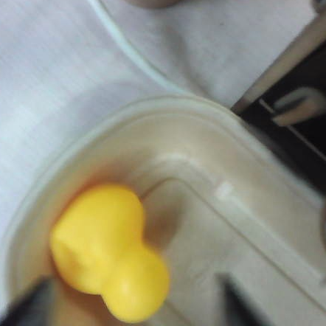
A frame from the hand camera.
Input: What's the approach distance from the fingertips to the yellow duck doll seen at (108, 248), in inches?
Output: approximately 1.1 in
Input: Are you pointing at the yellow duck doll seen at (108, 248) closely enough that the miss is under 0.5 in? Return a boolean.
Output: false
